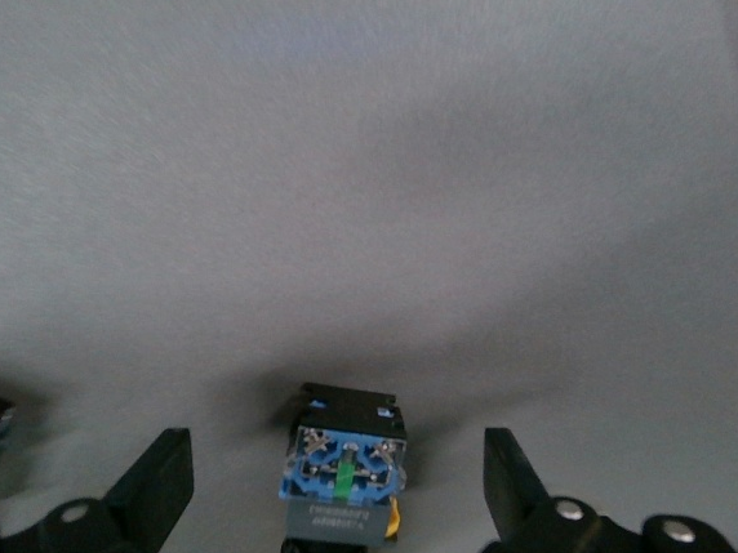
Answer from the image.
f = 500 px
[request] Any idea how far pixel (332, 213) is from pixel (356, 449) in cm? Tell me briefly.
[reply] Looks like 7.2 cm.
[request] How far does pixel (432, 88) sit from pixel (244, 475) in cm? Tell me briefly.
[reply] That's roughly 14.6 cm.
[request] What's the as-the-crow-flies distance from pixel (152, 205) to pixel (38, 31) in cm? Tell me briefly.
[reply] Approximately 5.7 cm.
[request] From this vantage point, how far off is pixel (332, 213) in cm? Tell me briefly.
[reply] Estimated at 15.8 cm.
